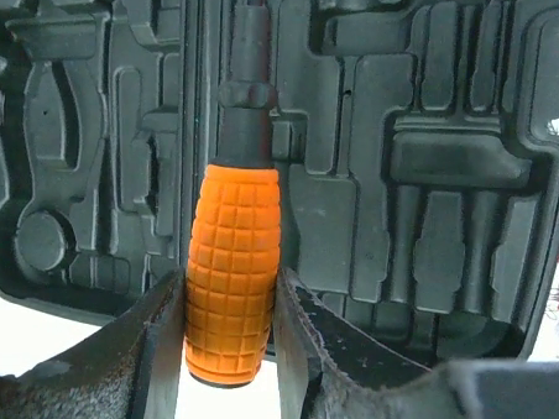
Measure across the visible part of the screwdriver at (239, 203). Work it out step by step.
Actual size ≈ 10.3 cm
Edge pixels: (217, 386), (265, 3)
Size in the image = √((265 - 217)² + (386 - 3)²) = 386 px
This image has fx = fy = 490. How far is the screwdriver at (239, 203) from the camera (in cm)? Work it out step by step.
Depth = focal length · actual size / size in the image = 490 · 10.3 / 386 = 13.1 cm
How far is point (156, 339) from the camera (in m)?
0.091
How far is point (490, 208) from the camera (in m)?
0.196
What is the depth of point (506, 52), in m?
0.183
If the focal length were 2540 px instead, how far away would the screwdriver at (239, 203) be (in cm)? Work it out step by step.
Depth = focal length · actual size / size in the image = 2540 · 10.3 / 386 = 67.8 cm
